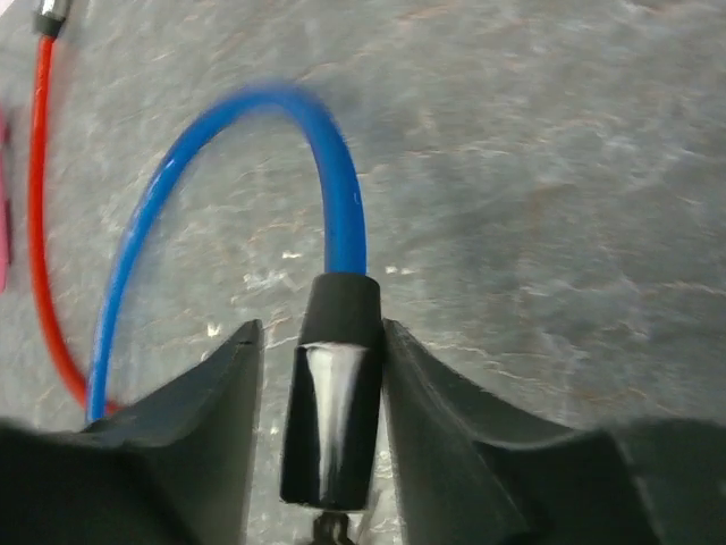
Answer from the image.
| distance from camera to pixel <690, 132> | 13 cm. |
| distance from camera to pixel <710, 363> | 13 cm. |
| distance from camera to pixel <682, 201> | 14 cm. |
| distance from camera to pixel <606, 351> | 15 cm. |
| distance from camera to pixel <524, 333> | 16 cm. |
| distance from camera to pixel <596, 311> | 15 cm. |
